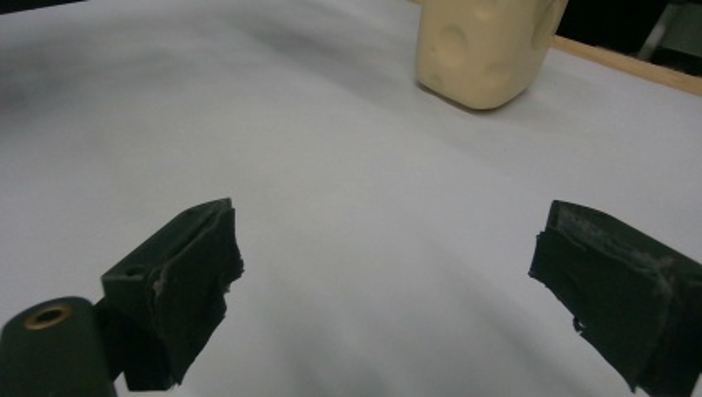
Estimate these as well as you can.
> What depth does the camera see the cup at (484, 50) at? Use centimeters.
24.4 centimeters.
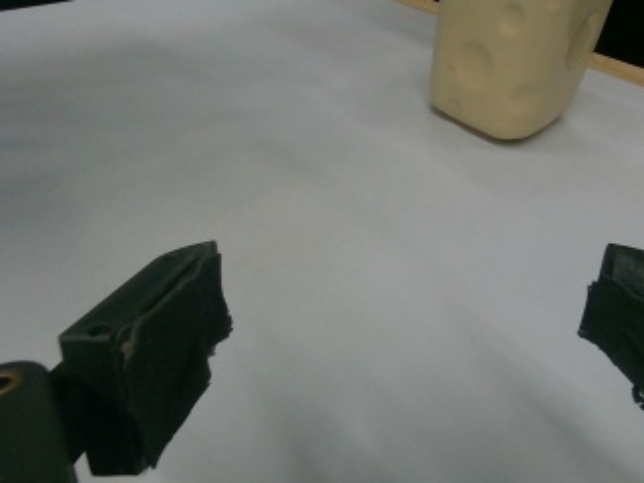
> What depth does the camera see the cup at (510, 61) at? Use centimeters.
24.3 centimeters.
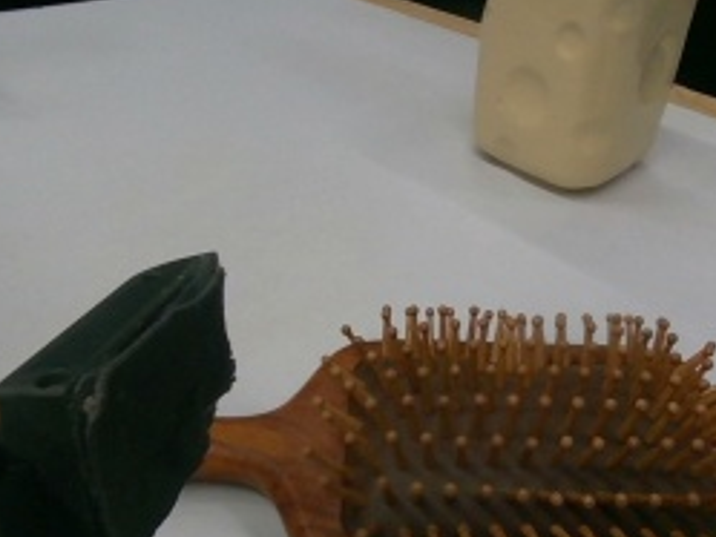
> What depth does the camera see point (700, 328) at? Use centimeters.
23.3 centimeters.
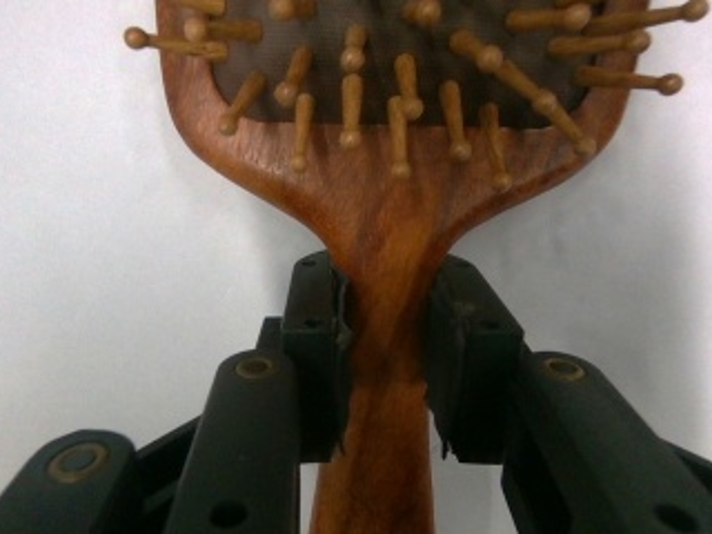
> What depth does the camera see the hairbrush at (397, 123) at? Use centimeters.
6.9 centimeters.
